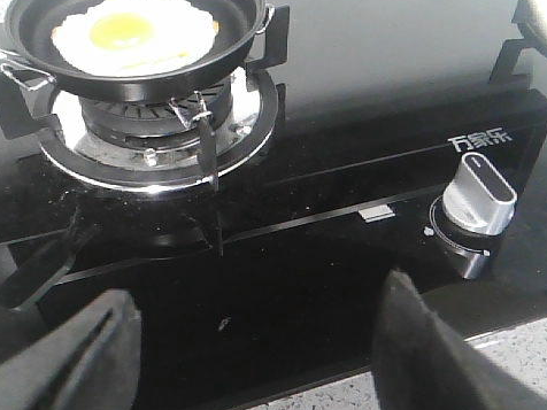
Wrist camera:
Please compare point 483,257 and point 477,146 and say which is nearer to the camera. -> point 483,257
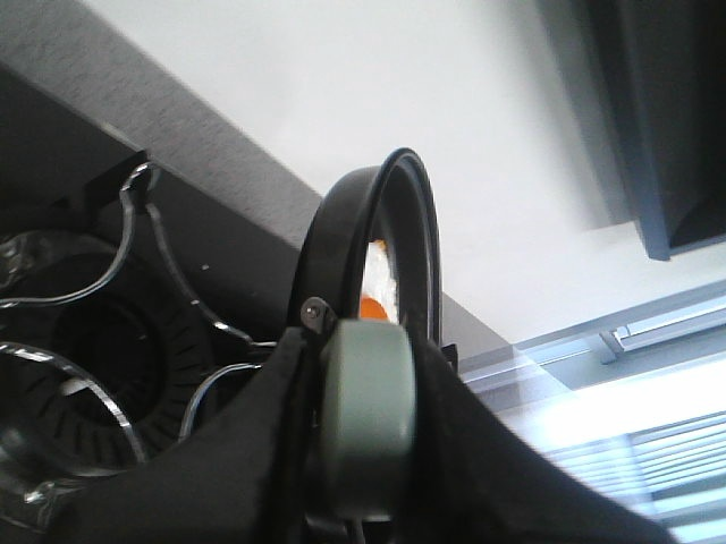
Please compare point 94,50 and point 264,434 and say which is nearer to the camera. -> point 264,434
